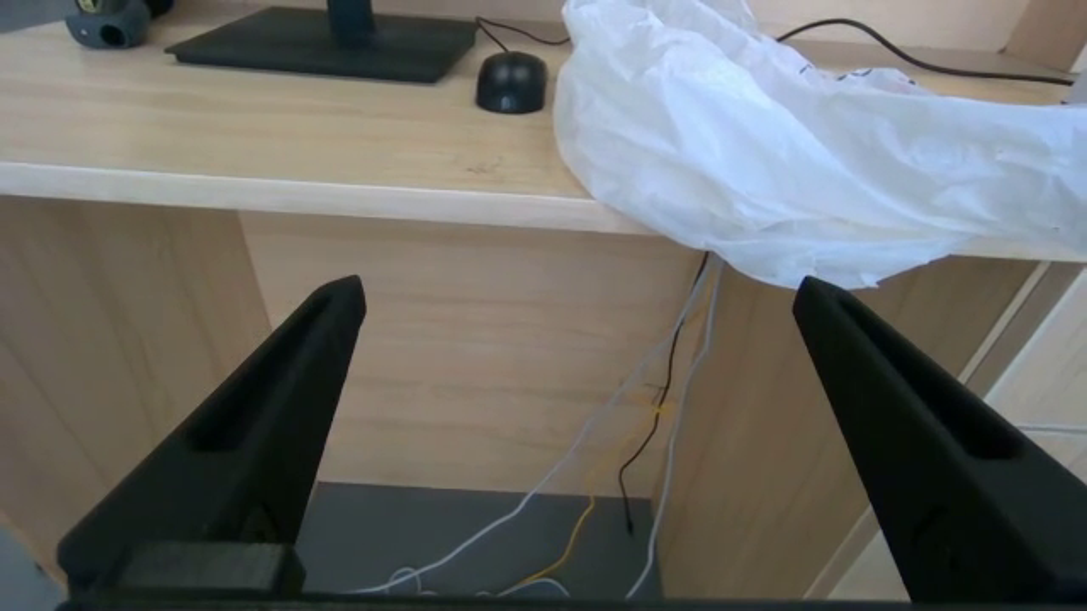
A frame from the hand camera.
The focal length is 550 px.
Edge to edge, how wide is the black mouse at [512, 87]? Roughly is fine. 2 inches.
